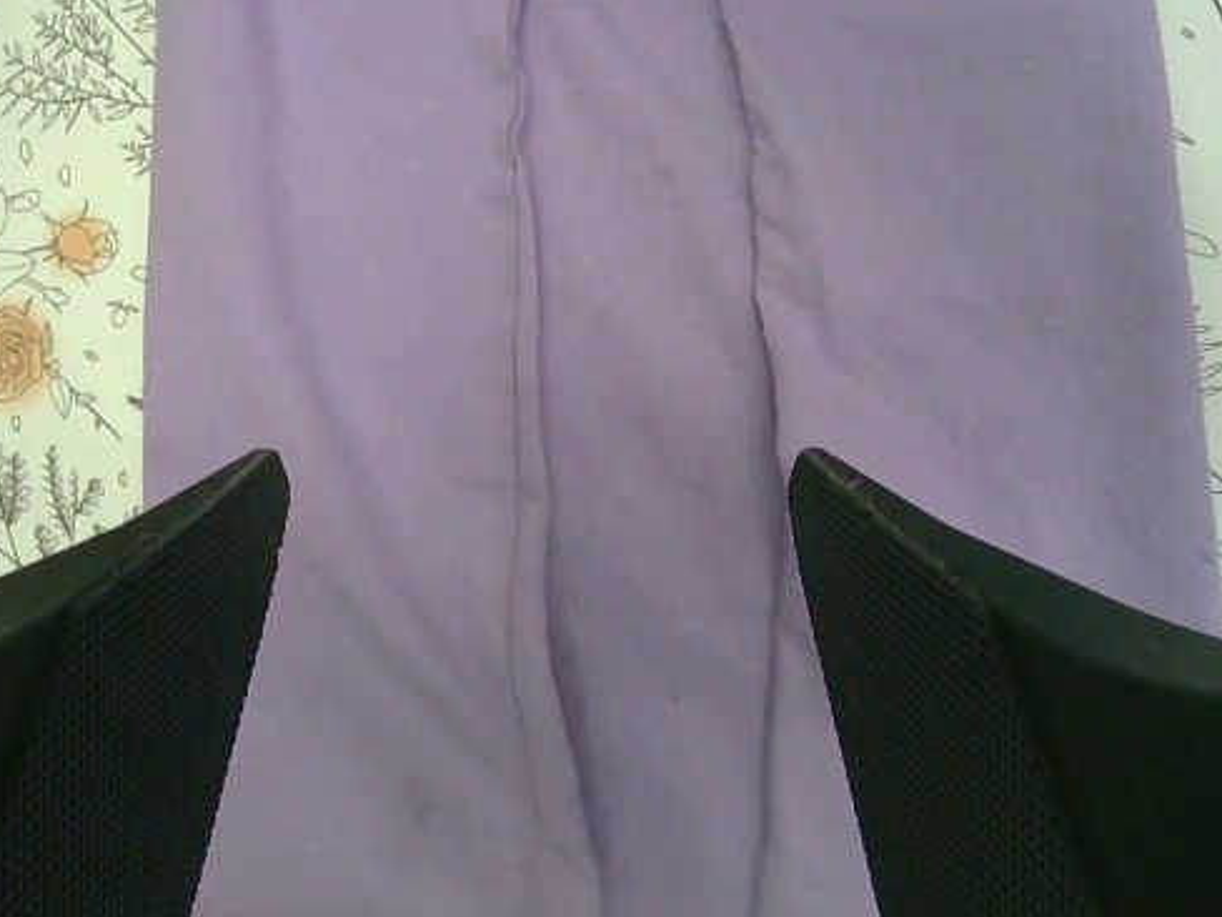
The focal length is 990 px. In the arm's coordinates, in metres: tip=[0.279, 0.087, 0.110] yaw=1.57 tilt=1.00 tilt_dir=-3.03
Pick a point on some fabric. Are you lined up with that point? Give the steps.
Fabric: at (657, 116)
Spot straight below the gripper: (605, 470)
Gap right in the image ≈ 0.014 m
Gap up in the image ≈ 0.088 m
Image right, in the arm's axes = (cos(yaw), sin(yaw)) = (cos(1.57), sin(1.57)) = (0.001, 1.000)
Image up, in the arm's axes = (-sin(yaw), cos(yaw)) = (-1.000, 0.001)
Move = gap right × image right + gap up × image up = 0.014 × (0.001, 1.000) + 0.088 × (-1.000, 0.001) = (-0.088, 0.014) m
Target = tip + move = (0.279, 0.087) + (-0.088, 0.014) = (0.191, 0.101) m
Distance to move = √((-0.088)² + 0.014²) = 0.089 m
Lined up (within 0.02 m)? 0.089 ≥ 0.02, so no
